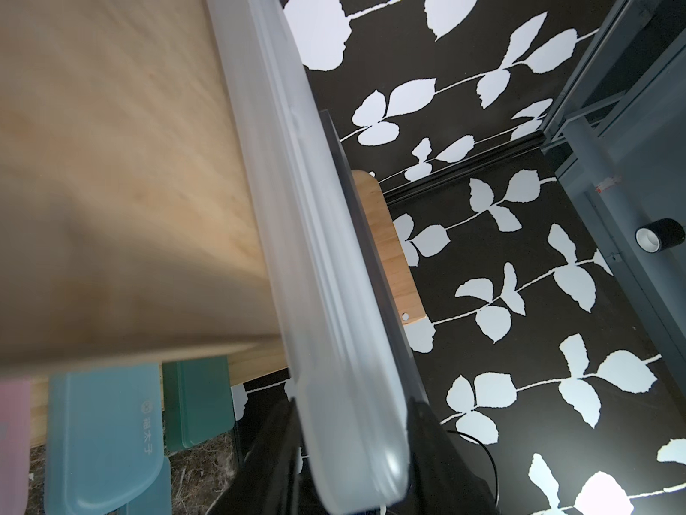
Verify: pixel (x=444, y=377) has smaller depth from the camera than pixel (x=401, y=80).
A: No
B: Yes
A
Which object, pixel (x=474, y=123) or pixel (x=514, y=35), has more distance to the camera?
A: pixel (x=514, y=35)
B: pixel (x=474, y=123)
B
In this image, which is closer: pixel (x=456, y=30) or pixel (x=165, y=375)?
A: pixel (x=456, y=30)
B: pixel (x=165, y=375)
B
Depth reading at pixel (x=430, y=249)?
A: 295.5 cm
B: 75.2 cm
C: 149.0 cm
B
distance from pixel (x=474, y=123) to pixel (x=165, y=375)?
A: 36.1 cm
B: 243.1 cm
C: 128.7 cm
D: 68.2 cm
D
